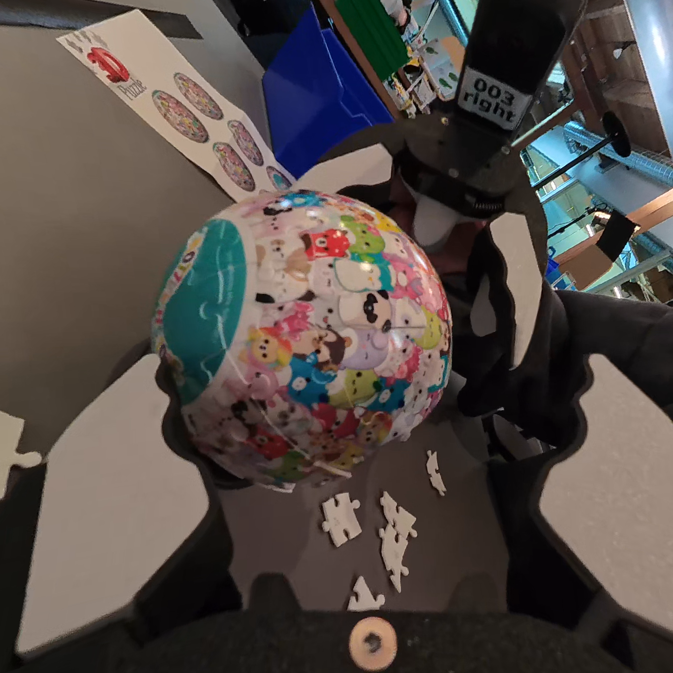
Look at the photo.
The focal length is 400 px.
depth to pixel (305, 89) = 17.8 in
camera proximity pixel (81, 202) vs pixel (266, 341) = pixel (266, 341)
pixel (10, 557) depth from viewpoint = 2.6 in
